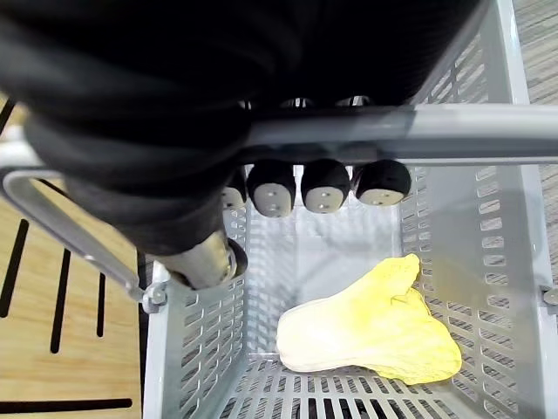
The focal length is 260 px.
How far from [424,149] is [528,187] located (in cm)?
15.4

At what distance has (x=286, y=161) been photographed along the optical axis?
83mm

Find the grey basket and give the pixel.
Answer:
(516, 279)

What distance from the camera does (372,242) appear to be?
1.189ft

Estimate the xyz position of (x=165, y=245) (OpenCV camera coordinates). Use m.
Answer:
(-0.030, 0.007, 0.073)

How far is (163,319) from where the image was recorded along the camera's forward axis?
179 mm

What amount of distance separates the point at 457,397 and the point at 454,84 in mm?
277

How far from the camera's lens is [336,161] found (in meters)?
0.082

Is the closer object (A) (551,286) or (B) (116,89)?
(B) (116,89)

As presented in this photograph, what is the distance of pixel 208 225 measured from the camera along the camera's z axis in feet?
0.241

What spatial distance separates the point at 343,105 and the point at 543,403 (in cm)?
22.0

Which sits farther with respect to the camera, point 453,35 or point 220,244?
point 220,244

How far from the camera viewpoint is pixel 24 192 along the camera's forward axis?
0.309 feet

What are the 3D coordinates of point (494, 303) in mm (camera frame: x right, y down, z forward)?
(170, 64, 200)

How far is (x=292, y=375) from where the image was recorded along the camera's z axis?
0.297 m

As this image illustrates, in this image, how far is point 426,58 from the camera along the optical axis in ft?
0.199

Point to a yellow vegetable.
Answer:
(366,335)

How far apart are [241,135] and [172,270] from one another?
0.170 ft

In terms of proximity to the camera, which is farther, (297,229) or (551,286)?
(297,229)
